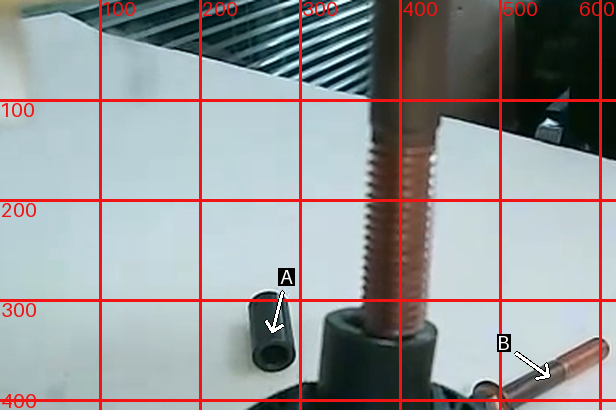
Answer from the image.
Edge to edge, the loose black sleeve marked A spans 18mm.
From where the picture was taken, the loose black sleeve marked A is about 308mm away.
